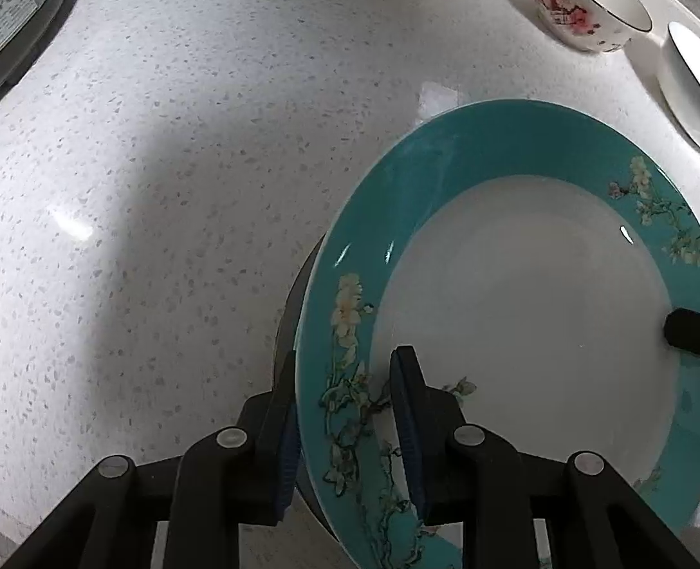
Query: Which one is farther, camera-wise: the spot at x=563, y=67 or the spot at x=551, y=438?
Result: The spot at x=563, y=67
Query: Which one is farther, camera-wise: the spot at x=148, y=449 or the spot at x=112, y=106?
Result: The spot at x=112, y=106
Query: Give me the depth of the spot at x=227, y=156.
Result: 6.2 inches
Query: How far away does the spot at x=217, y=303 sit from the point where this was shot?
Result: 5.6 inches
Query: the camera and the spot at x=246, y=138 less than 13 inches apart? Yes or no?
Result: Yes
